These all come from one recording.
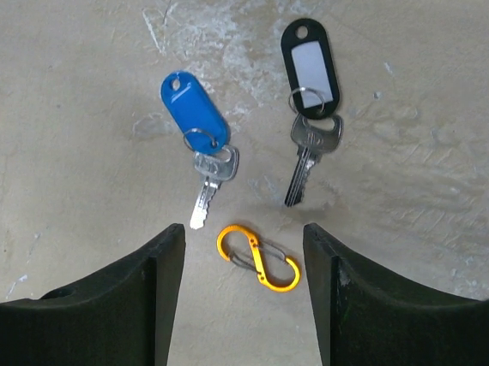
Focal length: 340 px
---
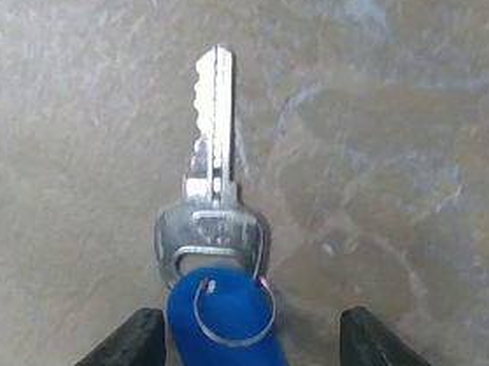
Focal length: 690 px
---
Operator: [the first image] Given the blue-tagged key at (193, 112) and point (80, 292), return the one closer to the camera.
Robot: point (80, 292)
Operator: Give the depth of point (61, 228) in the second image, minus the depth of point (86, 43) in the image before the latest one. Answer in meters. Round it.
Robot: -0.04 m
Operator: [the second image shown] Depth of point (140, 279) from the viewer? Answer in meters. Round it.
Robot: 0.15 m
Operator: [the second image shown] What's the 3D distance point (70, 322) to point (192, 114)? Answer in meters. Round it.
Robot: 0.06 m
